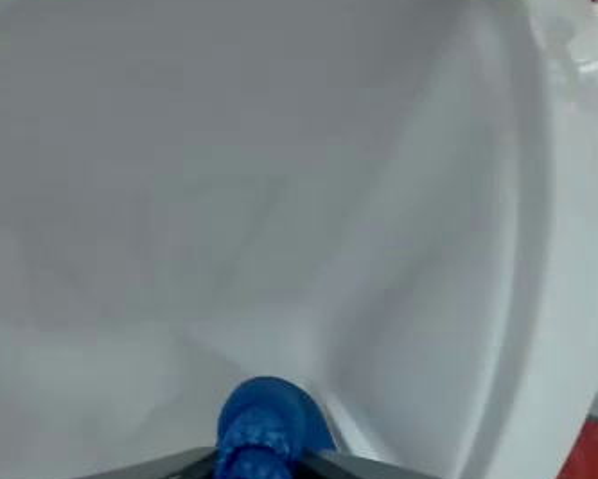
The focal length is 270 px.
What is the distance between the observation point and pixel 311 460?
7.3 centimetres

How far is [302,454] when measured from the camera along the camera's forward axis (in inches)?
3.02

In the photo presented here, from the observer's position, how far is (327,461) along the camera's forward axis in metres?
0.07

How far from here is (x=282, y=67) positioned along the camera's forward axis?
200mm
